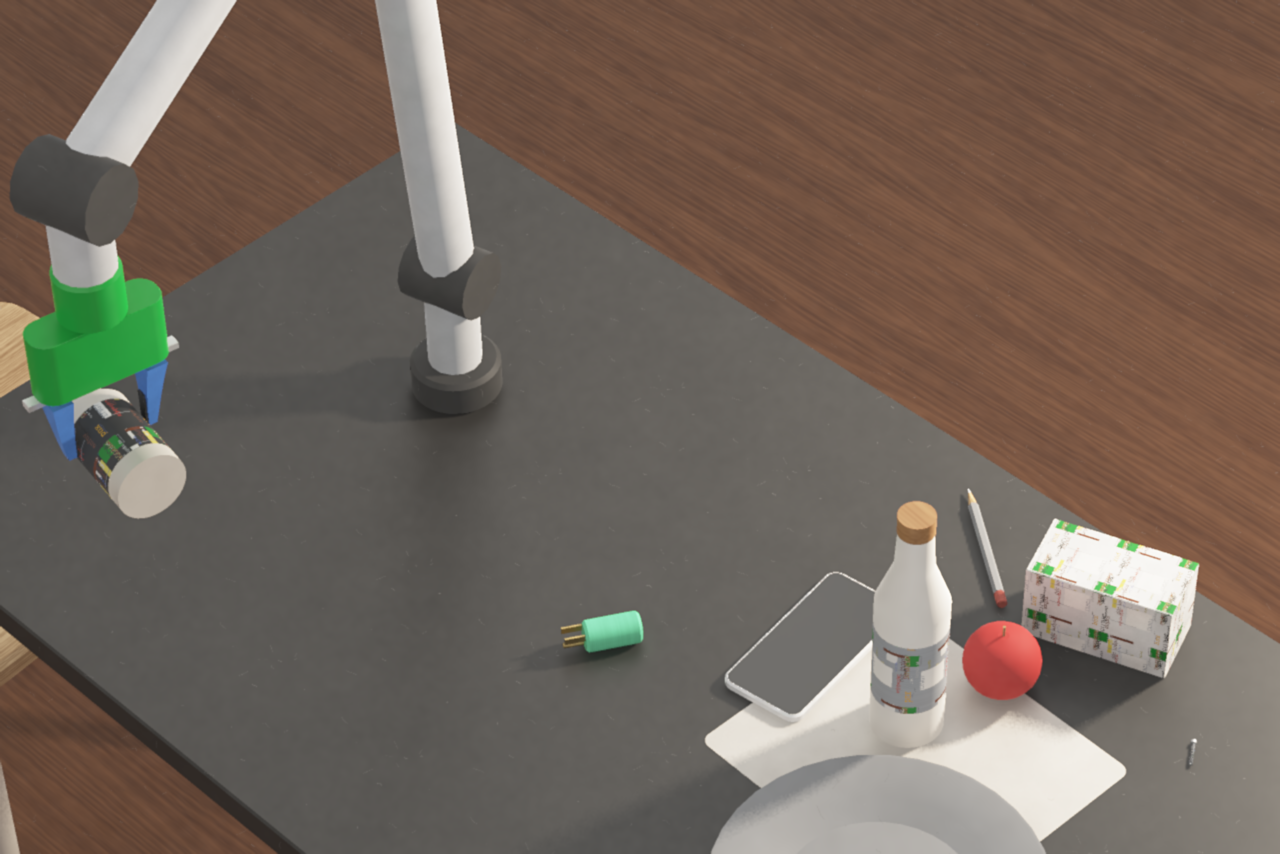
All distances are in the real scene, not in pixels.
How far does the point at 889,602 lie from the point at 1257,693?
13.48 inches

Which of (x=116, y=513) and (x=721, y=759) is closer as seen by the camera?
(x=721, y=759)

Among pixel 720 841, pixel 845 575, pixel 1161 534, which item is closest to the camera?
pixel 720 841

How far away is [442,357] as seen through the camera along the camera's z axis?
10.217 ft

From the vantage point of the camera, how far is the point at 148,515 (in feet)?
8.718

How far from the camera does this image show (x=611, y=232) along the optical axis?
3316 mm

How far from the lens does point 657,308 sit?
3.238 metres

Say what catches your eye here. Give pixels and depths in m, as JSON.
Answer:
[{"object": "pencil", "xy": [986, 552], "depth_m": 2.994}, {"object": "bottle", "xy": [910, 637], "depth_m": 2.760}]

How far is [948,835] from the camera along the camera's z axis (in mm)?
2774

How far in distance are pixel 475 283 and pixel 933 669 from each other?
548 mm

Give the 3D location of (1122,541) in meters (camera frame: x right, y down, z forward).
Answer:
(0.392, 0.093, 2.908)

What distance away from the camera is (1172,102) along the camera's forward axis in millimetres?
4839

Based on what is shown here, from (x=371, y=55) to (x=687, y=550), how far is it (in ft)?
6.783

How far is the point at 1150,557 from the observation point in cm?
289.5

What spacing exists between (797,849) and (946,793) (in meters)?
0.127

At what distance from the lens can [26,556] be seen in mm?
3020

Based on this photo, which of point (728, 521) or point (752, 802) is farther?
point (728, 521)

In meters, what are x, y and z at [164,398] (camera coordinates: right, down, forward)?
(-0.420, -0.025, 3.161)
